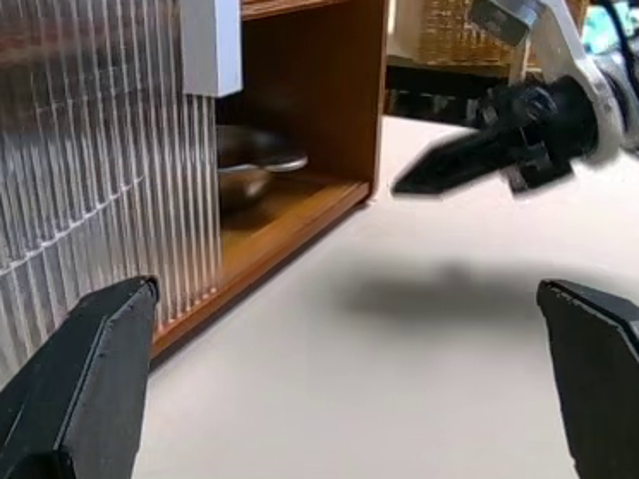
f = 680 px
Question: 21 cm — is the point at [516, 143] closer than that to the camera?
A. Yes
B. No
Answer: B. No

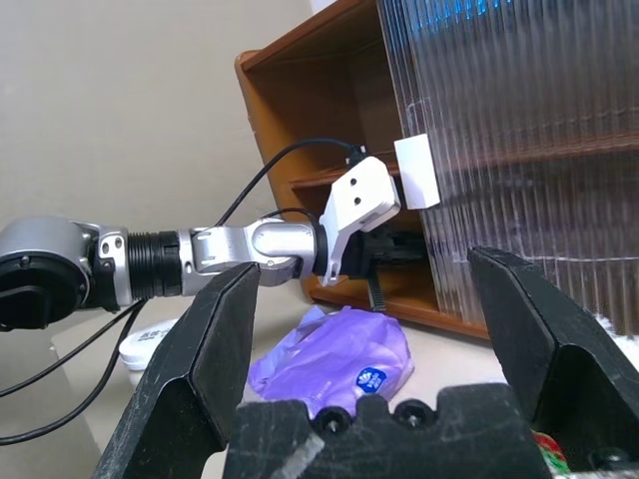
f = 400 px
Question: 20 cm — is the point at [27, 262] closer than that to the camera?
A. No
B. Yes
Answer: A. No

